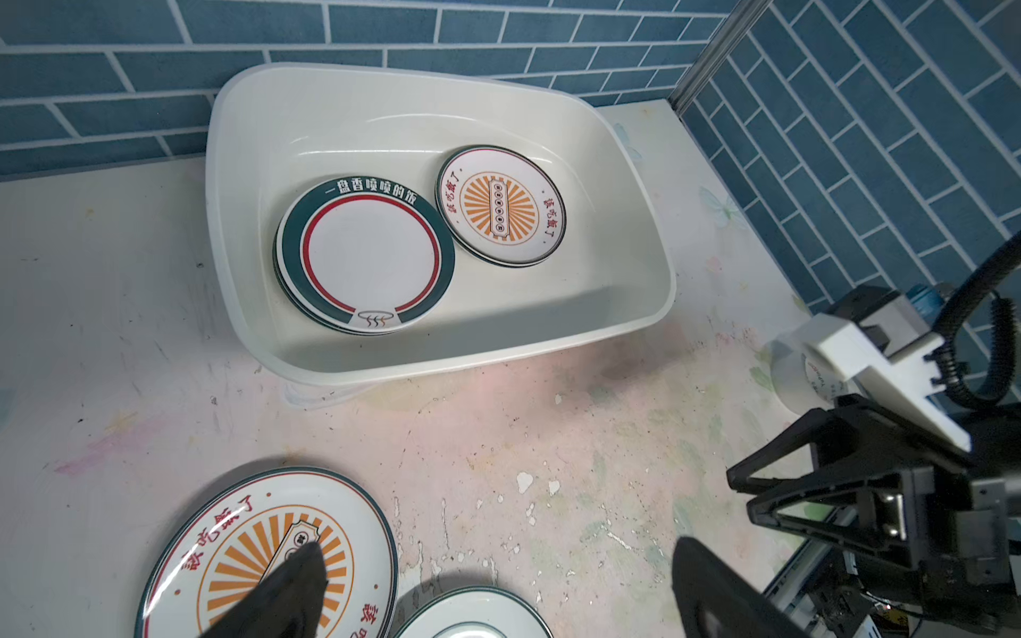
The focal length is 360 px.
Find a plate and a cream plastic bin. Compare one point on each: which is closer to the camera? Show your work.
Plate: at (498, 198), depth: about 48.1 cm
Cream plastic bin: at (306, 123), depth: about 40.1 cm
Depths: 40.1 < 48.1
Closer: cream plastic bin
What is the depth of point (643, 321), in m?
0.389
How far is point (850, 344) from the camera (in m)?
0.194
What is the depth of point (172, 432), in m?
0.310
